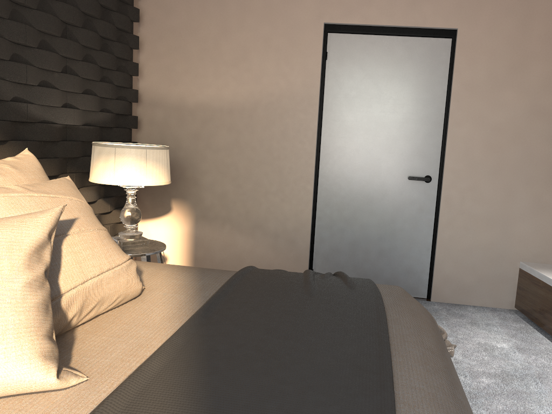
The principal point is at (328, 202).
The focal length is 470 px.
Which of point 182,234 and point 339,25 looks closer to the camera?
point 339,25

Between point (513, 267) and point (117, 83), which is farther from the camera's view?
point (513, 267)

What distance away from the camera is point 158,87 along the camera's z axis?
3798mm

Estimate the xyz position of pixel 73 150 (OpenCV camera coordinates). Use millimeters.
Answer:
(-1565, -320, 2910)

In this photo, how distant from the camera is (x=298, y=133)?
12.2 ft

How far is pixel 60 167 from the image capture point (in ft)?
9.29

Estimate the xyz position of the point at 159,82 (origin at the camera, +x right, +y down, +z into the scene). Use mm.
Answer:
(-1349, -956, 3792)

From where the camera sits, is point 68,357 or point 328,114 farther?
point 328,114

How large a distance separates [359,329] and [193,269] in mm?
911

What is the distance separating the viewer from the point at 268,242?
3854mm

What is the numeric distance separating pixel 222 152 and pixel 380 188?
1299 mm

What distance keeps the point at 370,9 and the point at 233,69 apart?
3.77 ft

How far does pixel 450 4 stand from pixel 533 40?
0.66m

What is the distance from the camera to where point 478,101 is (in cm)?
355

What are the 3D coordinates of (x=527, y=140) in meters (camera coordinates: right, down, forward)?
(1.49, -0.46, 3.54)

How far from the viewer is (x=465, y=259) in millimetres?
3698

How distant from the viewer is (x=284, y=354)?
1.27 meters

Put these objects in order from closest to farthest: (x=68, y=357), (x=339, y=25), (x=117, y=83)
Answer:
(x=68, y=357), (x=117, y=83), (x=339, y=25)

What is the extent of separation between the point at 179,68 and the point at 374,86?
155cm

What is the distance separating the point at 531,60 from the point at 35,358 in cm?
352

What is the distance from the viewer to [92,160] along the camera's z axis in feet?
8.97

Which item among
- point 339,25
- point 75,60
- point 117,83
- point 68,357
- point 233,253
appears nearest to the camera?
point 68,357

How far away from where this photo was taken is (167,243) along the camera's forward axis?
3950 millimetres
